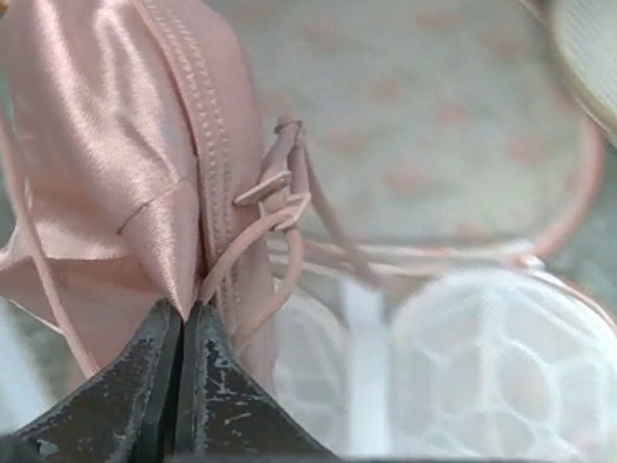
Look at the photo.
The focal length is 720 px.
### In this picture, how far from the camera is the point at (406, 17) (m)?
0.464 m from the camera.

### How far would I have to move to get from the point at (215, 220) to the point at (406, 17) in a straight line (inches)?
Somewhere around 13.9 in.

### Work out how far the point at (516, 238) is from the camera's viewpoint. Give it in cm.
Depth: 45.8 cm.

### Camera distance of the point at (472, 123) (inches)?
The depth is 18.2 in.

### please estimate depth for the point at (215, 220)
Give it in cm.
Roughly 14.7 cm from the viewpoint.

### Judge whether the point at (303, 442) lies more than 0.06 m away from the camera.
yes

